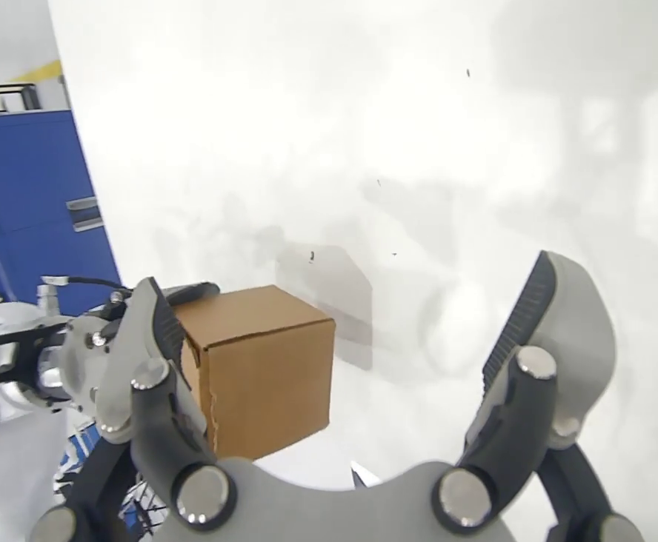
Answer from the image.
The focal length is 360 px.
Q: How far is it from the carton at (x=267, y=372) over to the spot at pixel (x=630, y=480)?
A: 205 millimeters
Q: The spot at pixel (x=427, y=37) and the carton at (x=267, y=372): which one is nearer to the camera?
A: the spot at pixel (x=427, y=37)
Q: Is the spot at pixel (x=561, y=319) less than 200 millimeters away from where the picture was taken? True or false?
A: true
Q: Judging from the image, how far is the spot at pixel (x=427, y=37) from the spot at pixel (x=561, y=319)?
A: 158 millimeters
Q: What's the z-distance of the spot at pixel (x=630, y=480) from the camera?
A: 183 millimeters
